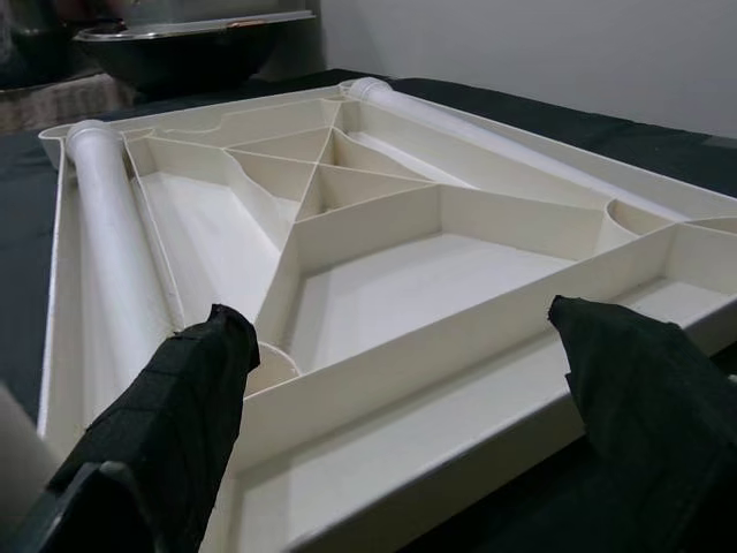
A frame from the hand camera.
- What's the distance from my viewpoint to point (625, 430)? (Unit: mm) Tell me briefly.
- Relative to the camera, point (625, 430) sits at a depth of 78 millimetres.
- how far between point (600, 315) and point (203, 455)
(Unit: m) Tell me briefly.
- Taking depth into account, point (600, 315) and point (203, 455) are 0.07 metres apart.
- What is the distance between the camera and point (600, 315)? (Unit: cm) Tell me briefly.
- The camera sees point (600, 315) at a depth of 9 centimetres.
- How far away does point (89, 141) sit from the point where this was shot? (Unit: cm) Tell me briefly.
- From where the picture was taken, point (89, 141) is about 38 centimetres away.
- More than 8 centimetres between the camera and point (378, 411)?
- yes
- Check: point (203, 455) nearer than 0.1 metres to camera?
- yes
